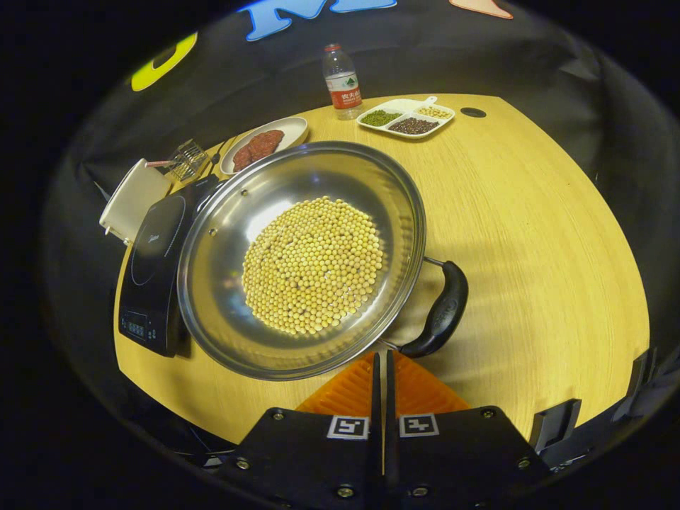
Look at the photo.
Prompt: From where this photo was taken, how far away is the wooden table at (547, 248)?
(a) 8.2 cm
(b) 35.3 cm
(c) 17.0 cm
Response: c

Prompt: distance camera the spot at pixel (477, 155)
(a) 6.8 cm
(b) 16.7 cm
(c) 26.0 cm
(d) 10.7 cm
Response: c

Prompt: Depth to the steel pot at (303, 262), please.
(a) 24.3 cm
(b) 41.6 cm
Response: a

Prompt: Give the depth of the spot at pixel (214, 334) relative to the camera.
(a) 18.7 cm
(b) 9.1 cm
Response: a

